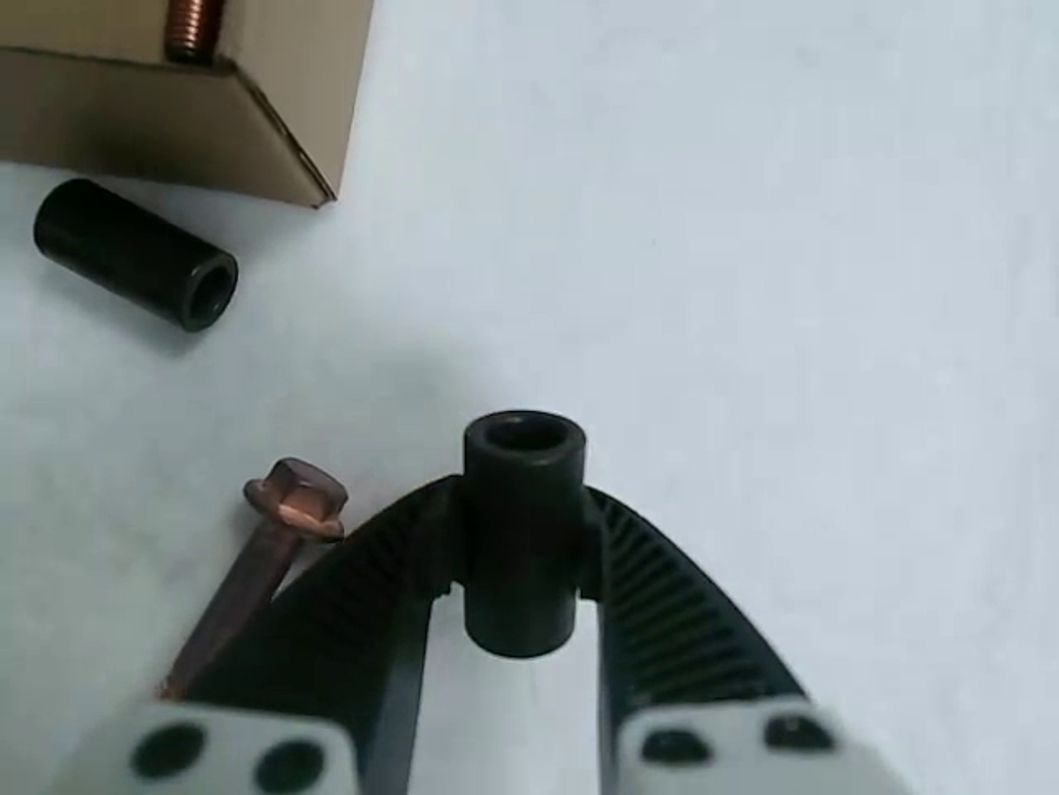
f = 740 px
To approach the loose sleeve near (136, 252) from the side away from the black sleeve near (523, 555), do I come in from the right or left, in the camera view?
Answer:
Left.
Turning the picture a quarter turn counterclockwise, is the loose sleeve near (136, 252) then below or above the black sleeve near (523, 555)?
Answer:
Below.
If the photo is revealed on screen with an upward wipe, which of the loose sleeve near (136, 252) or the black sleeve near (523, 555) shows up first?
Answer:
The black sleeve.
